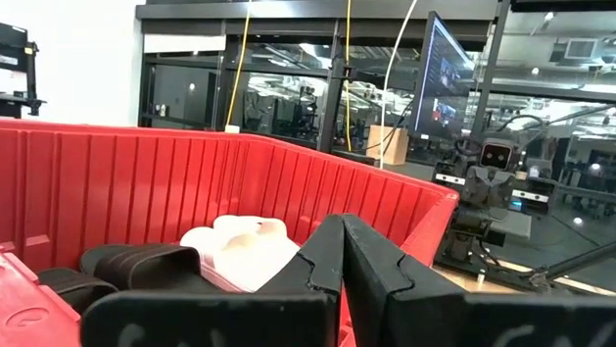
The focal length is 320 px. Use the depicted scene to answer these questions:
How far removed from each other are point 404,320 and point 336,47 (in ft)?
12.580

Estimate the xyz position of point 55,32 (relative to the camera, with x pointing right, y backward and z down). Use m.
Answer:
(-3.214, -4.032, -1.788)

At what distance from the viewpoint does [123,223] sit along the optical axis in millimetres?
475

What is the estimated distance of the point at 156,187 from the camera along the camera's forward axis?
0.511 meters

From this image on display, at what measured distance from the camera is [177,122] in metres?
5.105

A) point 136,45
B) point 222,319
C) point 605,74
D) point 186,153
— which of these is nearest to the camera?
point 222,319

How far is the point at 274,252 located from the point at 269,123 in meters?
3.972

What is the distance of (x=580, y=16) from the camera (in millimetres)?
2994

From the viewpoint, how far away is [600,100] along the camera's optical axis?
2.987 metres

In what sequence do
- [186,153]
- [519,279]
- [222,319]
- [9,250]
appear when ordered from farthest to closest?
[519,279]
[186,153]
[9,250]
[222,319]

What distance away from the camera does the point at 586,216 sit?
3088 mm

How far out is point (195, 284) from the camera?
1.327ft

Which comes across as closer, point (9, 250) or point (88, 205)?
point (9, 250)

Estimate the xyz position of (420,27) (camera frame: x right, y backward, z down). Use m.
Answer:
(1.122, -3.144, -1.449)

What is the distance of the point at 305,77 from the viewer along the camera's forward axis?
13.549 feet

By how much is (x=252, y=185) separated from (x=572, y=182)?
3680 mm

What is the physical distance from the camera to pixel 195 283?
1.333ft

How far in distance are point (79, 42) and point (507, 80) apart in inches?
210.94

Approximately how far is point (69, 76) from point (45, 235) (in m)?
5.034

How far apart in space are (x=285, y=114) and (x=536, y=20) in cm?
292.2

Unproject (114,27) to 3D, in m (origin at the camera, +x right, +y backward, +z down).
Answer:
(-2.893, -4.722, -2.170)

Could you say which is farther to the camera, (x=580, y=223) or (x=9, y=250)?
(x=580, y=223)
